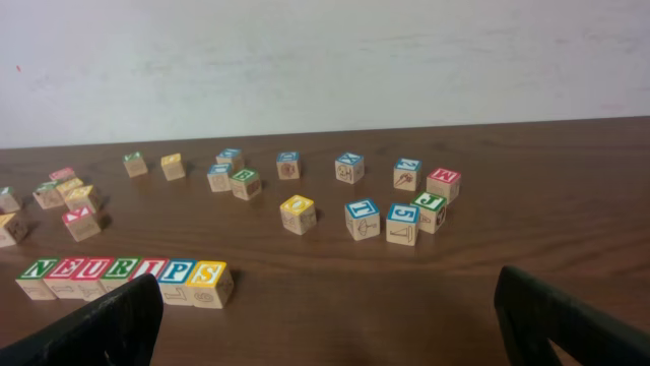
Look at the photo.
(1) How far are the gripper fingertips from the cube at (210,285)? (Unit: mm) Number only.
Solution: 223
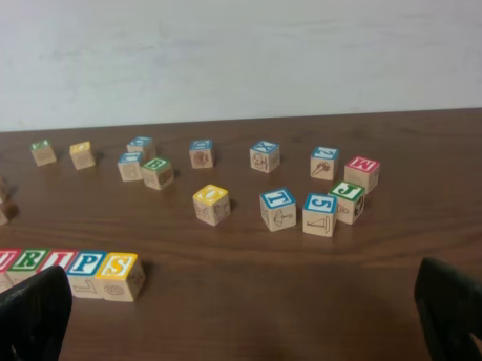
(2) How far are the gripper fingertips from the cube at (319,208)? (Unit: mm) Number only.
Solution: 256
